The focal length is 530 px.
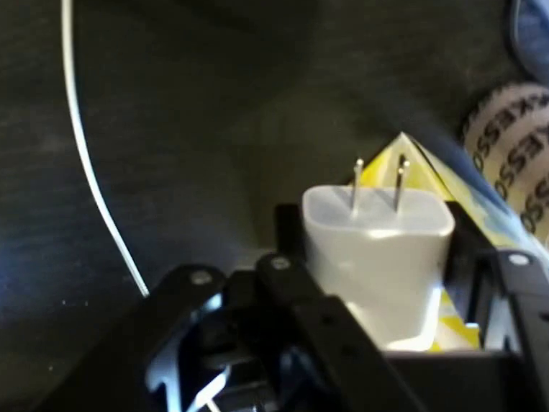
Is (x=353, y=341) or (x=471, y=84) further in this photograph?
(x=471, y=84)

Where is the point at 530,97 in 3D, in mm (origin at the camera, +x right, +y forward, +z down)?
(122, 251, -52)

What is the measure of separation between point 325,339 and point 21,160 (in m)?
0.202

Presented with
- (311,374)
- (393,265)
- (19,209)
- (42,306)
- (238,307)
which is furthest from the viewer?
(42,306)

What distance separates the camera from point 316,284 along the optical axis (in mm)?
116

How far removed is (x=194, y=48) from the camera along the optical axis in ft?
0.735

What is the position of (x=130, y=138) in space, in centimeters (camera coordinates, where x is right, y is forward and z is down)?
(-6.7, 24.6, -3.2)

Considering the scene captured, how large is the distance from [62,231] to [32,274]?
36 mm

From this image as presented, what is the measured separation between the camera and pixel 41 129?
23.5 cm

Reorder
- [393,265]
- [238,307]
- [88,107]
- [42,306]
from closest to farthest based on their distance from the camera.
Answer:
[238,307]
[393,265]
[88,107]
[42,306]

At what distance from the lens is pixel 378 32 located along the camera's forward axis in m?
0.234

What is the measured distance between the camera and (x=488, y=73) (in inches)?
10.10

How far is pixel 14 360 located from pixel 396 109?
0.273m

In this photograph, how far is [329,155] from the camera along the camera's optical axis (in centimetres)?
27.0

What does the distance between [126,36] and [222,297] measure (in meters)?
0.142

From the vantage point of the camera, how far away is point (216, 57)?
22.8 centimetres

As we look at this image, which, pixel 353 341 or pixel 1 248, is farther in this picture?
pixel 1 248

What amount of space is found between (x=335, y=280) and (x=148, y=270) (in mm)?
173

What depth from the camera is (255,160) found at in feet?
0.871

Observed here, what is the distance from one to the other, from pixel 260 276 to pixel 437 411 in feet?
0.164

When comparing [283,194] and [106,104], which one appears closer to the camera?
[106,104]

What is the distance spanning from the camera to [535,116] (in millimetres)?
243

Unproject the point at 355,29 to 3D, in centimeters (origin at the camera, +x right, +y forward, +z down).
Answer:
(3.6, 23.1, -7.8)
